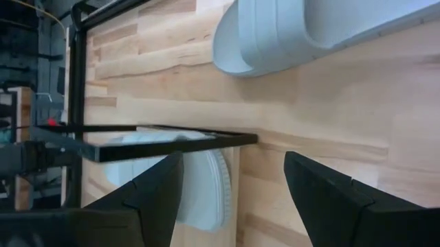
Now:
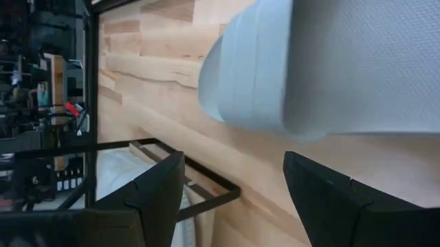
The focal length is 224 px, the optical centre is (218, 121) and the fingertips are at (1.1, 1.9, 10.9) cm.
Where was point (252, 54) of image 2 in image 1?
out of view
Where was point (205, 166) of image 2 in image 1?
[217, 129]
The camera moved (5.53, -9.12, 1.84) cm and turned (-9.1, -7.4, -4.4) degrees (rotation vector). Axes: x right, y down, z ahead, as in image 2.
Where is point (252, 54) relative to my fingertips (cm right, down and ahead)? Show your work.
In image 1: out of view, so can't triangulate
Depth by eye: about 14.1 cm
Right of the camera = (x - centre x) * depth / focal length = (252 - 218) * 14.1 / 224 = 2.1 cm
Down from the camera = (y - centre y) * depth / focal length = (54 - 121) * 14.1 / 224 = -4.2 cm
Offset = (right, down, depth) - fingertips = (2.1, -4.2, 14.1) - (1.1, 1.9, 10.9) = (1.0, -6.1, 3.2) cm
Between the fingers? no
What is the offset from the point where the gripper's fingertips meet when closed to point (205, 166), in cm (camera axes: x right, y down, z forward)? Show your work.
In image 1: (217, 129)
Lens distortion: small
With the camera's turn undone = (217, 129) rotated by (9.1, 7.4, 4.4) degrees = (247, 94)
Parallax in y = 94 - 166 = -72 px
Pixels from centre = 94 - 121 = -27 px
Depth = (focal length * move down - pixels from centre * move ahead) / parallax = (224 * (-9.12) - (-27) * 1.84) / (-72) = (-2042.88 - (-49.68)) / (-72) = -1993.2 / (-72) = 27.7 cm
Right of the camera = (x - centre x) * depth / focal length = (205 - 218) * 27.7 / 224 = -1.6 cm
Down from the camera = (y - centre y) * depth / focal length = (166 - 121) * 27.7 / 224 = 5.6 cm
Offset = (right, down, depth) - fingertips = (-1.6, 5.6, 27.7) - (1.1, 1.9, 10.9) = (-2.7, 3.7, 16.8) cm
Between the fingers? no
